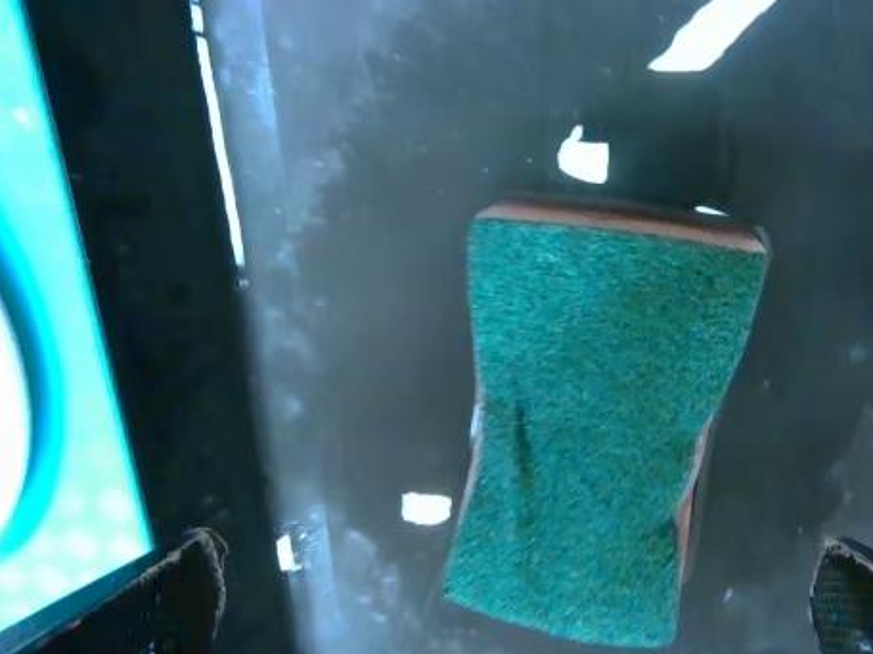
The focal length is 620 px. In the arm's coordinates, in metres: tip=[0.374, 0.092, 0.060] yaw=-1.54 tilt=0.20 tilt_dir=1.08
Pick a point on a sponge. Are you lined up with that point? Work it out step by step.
Sponge: pixel (605, 421)
Spot straight below the gripper: (545, 452)
Gap right in the image ≈ 0.012 m
Gap up in the image ≈ 0.010 m
Image right, in the arm's axes = (cos(yaw), sin(yaw)) = (cos(-1.54), sin(-1.54)) = (0.031, -1.000)
Image up, in the arm's axes = (-sin(yaw), cos(yaw)) = (1.000, 0.031)
Move = gap right × image right + gap up × image up = 0.012 × (0.031, -1.000) + 0.010 × (1.000, 0.031) = (0.010, -0.012) m
Goal = tip + move = (0.374, 0.092) + (0.010, -0.012) = (0.384, 0.080) m
Length of the move = √(0.010² + (-0.012)²) = 0.016 m
Lined up (within 0.02 m)? 0.016 < 0.02, so yes
